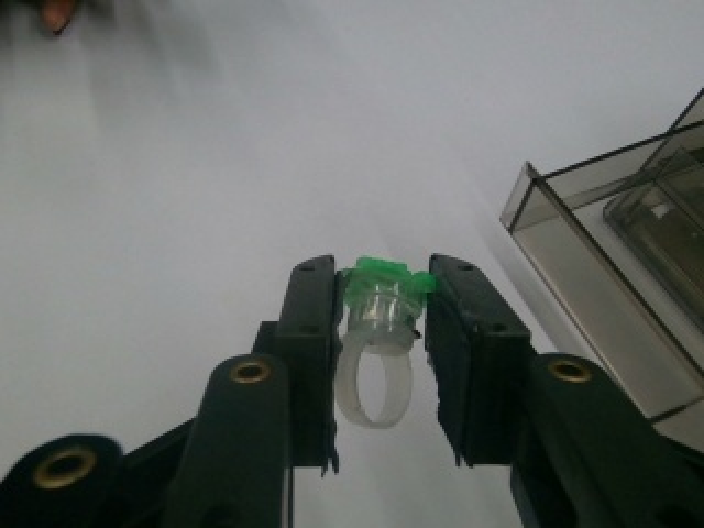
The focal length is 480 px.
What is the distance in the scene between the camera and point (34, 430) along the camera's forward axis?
149mm

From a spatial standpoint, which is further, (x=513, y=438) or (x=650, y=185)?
(x=650, y=185)

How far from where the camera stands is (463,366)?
0.242 ft

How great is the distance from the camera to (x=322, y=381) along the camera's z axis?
0.072 meters

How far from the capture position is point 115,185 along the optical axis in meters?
0.207

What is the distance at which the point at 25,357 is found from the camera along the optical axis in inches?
6.38

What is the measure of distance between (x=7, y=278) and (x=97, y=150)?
7.1 cm

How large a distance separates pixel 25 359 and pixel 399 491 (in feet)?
0.439

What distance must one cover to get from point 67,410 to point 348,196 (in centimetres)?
13.5

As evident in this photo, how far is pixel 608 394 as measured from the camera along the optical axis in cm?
6.3

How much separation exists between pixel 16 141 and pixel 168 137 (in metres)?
0.068

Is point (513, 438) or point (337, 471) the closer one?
point (513, 438)

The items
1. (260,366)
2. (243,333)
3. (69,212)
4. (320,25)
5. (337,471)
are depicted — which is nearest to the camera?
(260,366)

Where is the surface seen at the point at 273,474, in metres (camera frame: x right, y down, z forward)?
(-0.008, 0.022, 0.051)

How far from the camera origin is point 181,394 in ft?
0.524

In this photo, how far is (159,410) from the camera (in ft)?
0.513

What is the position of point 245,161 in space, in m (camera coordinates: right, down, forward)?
(-0.050, -0.048, 0.222)

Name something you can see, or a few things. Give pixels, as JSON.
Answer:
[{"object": "small toy ring", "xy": [377, 335]}, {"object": "open drawer", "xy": [636, 320]}]
